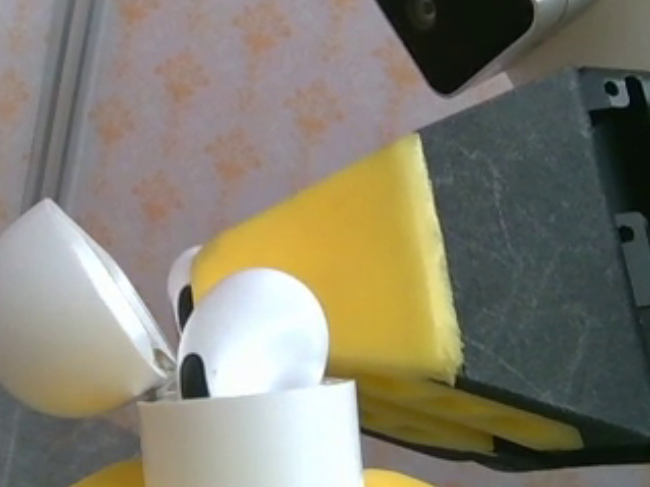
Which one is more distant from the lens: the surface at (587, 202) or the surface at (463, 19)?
surface at (463, 19)
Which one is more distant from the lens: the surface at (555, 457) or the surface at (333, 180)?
surface at (555, 457)
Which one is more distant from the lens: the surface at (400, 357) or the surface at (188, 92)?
surface at (188, 92)
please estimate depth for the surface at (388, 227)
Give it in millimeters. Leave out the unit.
111
